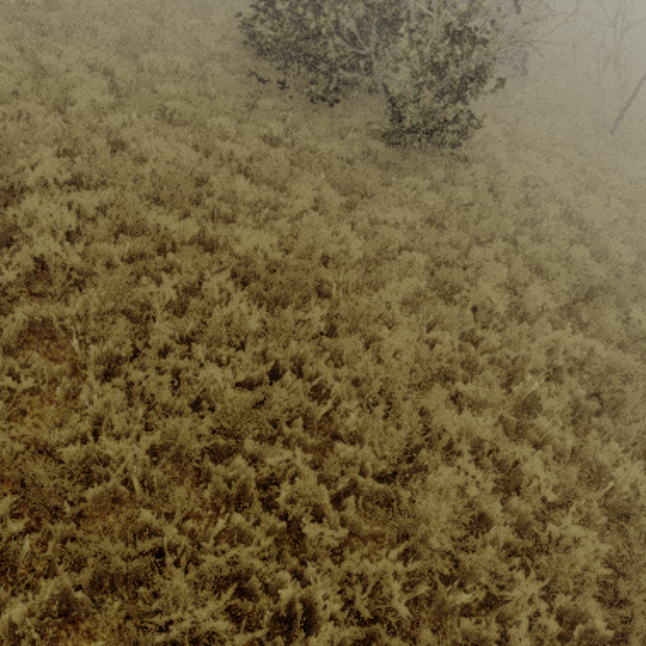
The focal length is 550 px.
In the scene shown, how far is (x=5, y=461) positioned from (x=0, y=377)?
760 millimetres

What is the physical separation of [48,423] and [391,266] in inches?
197

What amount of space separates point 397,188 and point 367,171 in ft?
2.24

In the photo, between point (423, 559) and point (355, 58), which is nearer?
point (423, 559)

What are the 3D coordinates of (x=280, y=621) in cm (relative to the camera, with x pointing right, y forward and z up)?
(-34, 484, -236)

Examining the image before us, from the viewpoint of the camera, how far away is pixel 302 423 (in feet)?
20.4

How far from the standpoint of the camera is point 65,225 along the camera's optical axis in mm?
6686

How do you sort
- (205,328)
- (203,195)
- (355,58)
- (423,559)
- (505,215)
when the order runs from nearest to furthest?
(423,559), (205,328), (203,195), (505,215), (355,58)

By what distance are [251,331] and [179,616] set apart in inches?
123

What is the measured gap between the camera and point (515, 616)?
5108 mm

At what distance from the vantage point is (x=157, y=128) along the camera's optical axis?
9.53 m

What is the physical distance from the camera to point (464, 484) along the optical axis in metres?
5.83

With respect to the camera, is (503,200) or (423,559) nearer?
(423,559)

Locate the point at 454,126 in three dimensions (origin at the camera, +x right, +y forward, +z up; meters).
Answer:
(2.67, 10.56, 4.01)

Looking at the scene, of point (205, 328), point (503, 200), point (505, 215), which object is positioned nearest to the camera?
point (205, 328)

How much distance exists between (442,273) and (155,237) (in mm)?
4300

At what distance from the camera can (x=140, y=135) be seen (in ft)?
29.9

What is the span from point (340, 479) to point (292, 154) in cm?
692

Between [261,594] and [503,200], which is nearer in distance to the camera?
[261,594]

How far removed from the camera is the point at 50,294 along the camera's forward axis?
6415mm

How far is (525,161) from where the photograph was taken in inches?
510

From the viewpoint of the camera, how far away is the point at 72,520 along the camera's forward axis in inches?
194

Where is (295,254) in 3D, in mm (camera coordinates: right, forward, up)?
(-388, 7795, 1020)
